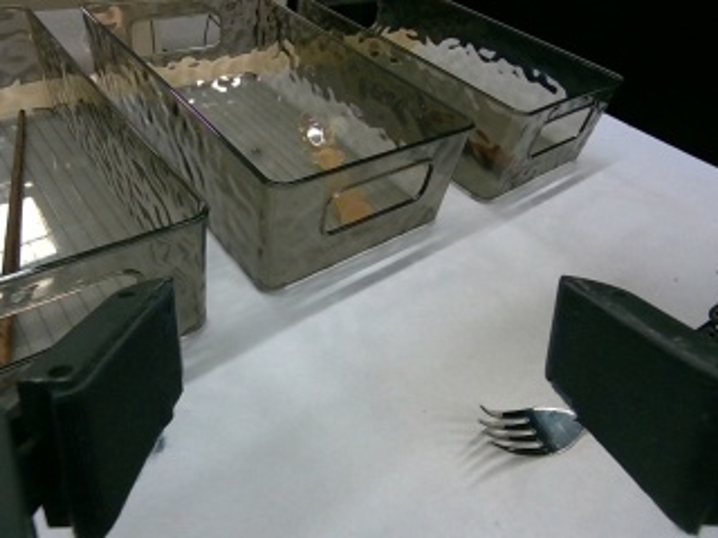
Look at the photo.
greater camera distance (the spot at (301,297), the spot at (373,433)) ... spot at (301,297)
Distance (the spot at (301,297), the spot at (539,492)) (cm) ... 15
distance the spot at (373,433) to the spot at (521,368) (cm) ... 10
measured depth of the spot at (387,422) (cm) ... 23
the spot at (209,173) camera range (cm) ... 27
